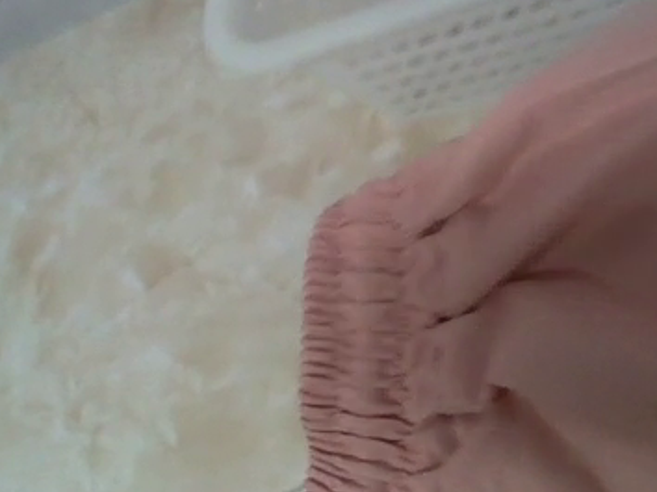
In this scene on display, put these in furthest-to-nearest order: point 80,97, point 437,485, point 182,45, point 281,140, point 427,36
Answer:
point 80,97 > point 182,45 > point 281,140 > point 427,36 > point 437,485

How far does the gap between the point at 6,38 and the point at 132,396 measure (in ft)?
1.350

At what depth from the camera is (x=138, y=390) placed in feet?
1.206

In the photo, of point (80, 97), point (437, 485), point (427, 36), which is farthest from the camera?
point (80, 97)

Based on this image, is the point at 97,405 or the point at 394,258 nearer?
the point at 394,258

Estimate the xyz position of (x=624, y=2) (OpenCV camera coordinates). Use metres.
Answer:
(0.101, -0.083, 0.243)

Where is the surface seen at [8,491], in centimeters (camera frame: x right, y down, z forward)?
(-16.7, 12.8, 38.5)

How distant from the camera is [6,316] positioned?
0.454 meters

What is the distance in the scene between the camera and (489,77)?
29.8 cm

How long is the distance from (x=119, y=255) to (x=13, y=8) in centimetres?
31.9

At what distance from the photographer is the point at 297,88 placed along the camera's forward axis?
0.405m

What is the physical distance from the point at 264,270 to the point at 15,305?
19.0cm

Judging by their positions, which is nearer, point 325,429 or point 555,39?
point 325,429

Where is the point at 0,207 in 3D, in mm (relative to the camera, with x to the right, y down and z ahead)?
(-233, -28, 516)

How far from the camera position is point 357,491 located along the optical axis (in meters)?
0.171

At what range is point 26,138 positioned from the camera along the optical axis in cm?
54.0

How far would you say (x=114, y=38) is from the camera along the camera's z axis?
53.9 cm

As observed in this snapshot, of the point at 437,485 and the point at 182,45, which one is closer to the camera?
the point at 437,485

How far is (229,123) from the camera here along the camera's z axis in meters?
0.423

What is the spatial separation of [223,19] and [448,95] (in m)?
0.101

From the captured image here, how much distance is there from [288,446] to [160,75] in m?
0.282

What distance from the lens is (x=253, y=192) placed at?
1.271 feet

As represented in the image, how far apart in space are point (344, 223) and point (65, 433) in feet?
0.851
